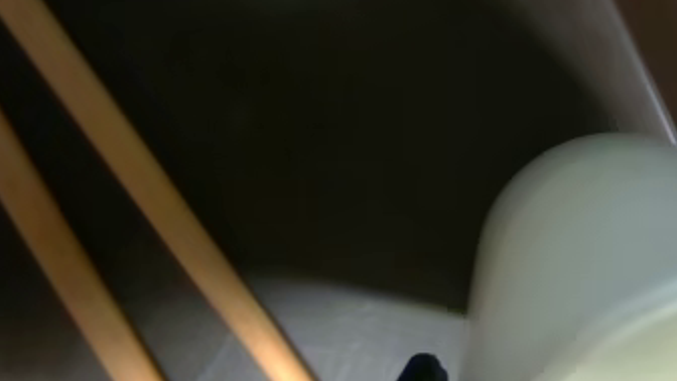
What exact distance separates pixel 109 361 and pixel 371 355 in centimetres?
5.3

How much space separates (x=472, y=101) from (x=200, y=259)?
0.067m

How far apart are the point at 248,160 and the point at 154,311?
0.035 m

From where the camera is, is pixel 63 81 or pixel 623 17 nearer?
pixel 63 81

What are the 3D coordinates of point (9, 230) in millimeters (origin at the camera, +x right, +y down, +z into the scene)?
(-60, 7, 134)

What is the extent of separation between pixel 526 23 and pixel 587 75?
0.020 metres

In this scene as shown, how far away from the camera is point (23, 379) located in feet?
0.453

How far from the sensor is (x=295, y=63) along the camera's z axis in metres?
0.139

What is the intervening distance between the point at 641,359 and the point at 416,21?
0.086 m

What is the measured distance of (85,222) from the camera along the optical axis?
13.5 cm

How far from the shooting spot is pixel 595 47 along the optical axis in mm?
150

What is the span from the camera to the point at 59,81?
0.424 ft

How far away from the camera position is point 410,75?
143mm

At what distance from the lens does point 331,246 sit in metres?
0.145

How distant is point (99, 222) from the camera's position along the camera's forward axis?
0.136 metres

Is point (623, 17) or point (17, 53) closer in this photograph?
point (17, 53)

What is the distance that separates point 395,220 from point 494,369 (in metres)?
0.070

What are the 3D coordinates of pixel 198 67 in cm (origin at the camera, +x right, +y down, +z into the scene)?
(-2.7, -2.5, 13.6)

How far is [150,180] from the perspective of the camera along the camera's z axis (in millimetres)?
134

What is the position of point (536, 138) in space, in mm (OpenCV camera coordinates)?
(47, -12, 150)
